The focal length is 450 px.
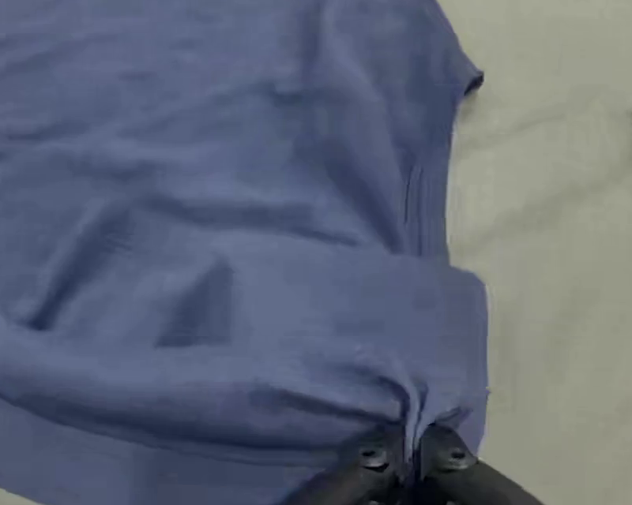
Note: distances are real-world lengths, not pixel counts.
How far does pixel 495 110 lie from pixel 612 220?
95 mm

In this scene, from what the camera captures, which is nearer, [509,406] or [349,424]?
[349,424]

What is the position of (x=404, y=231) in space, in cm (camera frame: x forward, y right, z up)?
(18.2, 3.6, 0.9)

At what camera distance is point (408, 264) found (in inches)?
6.14

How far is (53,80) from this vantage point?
0.23 m

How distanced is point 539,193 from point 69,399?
0.22 meters

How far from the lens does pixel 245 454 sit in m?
0.13

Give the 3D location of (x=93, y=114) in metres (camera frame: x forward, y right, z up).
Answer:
(0.215, -0.120, 0.069)

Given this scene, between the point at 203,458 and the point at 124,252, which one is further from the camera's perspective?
the point at 124,252

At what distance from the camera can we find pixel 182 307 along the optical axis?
14.6 cm

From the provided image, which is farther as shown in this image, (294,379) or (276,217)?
(276,217)

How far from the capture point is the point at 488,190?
0.21 metres

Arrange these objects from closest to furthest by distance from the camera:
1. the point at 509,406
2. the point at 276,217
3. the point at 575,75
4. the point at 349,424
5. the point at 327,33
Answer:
the point at 349,424, the point at 509,406, the point at 276,217, the point at 327,33, the point at 575,75

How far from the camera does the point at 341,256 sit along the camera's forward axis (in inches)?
6.25

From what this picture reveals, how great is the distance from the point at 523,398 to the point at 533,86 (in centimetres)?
21.4

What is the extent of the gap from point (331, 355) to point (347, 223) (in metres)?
0.06

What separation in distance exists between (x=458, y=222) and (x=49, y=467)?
0.19 m

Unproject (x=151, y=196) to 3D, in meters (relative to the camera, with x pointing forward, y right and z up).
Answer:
(0.186, -0.071, 0.023)

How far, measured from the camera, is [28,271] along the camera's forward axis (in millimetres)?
152

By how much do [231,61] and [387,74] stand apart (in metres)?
0.09

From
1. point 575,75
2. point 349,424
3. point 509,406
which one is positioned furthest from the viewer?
point 575,75

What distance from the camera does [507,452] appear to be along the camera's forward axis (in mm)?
141

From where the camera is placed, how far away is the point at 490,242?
0.19m
